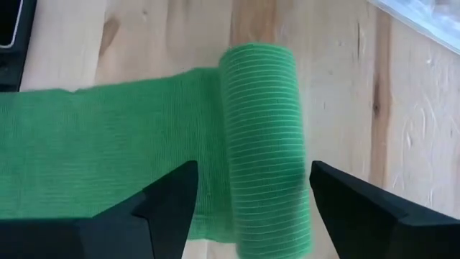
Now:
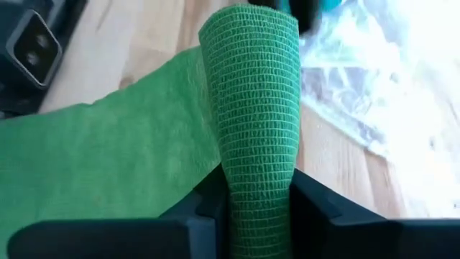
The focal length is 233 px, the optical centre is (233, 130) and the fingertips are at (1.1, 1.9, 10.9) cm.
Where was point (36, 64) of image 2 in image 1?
out of view
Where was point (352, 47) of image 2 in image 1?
out of view
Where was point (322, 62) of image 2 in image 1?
out of view
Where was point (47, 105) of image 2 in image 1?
[28, 73]
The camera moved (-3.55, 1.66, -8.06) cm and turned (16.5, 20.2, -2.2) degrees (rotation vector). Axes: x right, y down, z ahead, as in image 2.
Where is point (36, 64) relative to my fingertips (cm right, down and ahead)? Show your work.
Same point in image 1: out of view, so can't triangulate
Estimated depth ≈ 17.1 cm
Right of the camera ≈ -14.7 cm
Down from the camera ≈ -4.9 cm
From the fingertips = (right, down, depth) − fingertips = (-14.7, -4.9, 17.1) − (1.1, 1.9, 10.9) = (-15.8, -6.8, 6.2) cm
Between the fingers? no
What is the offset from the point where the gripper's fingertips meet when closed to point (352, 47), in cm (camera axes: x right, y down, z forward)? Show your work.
Same point in image 1: out of view, so can't triangulate
Estimated depth ≈ 28.4 cm
Right of the camera = (x − centre x) × depth / focal length = (352 − 233) × 28.4 / 233 = 14.5 cm
Down from the camera = (y − centre y) × depth / focal length = (47 − 130) × 28.4 / 233 = -10.1 cm
From the fingertips = (right, down, depth) − fingertips = (14.5, -10.1, 28.4) − (1.1, 1.9, 10.9) = (13.4, -12.0, 17.5) cm
Between the fingers? no
